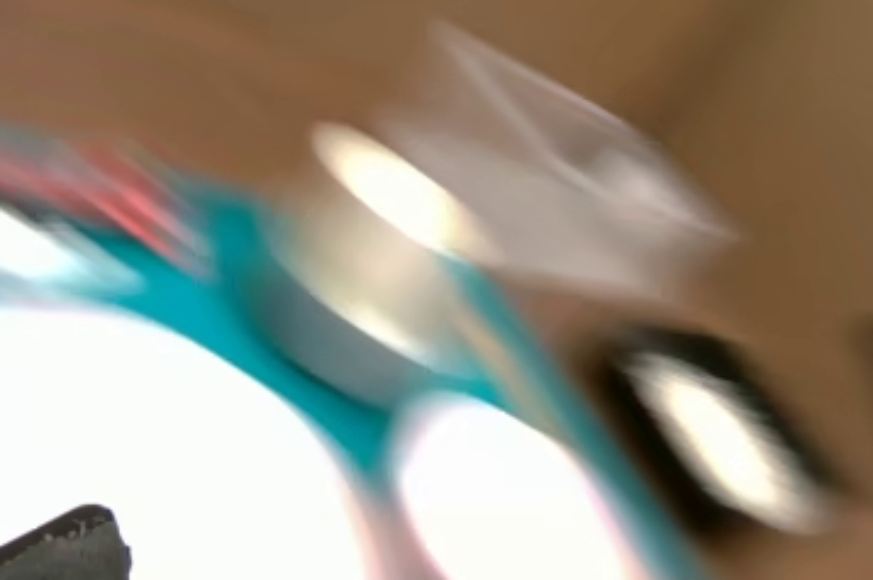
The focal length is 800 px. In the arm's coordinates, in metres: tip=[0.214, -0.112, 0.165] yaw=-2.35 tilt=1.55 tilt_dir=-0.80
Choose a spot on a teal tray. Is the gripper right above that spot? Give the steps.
Teal tray: pixel (193, 305)
Going straight down, the gripper lands: below the picture
Offset right in the picture: about -0.049 m
Offset up in the picture: about 0.246 m
Picture right, in the arm's axes = (cos(yaw), sin(yaw)) = (cos(-2.35), sin(-2.35)) = (-0.703, -0.711)
Picture up, in the arm's axes = (-sin(yaw), cos(yaw)) = (0.711, -0.703)
Move = offset right * picture right + offset up * picture up = -0.049 * (-0.703, -0.711) + 0.246 * (0.711, -0.703) = (0.209, -0.138) m
Target = tip + move = (0.214, -0.112) + (0.209, -0.138) = (0.423, -0.250) m
Length of the move = sqrt(0.209^2 + (-0.138)^2) = 0.250 m
Lined up (within 0.02 m)? 0.250 >= 0.02, so no
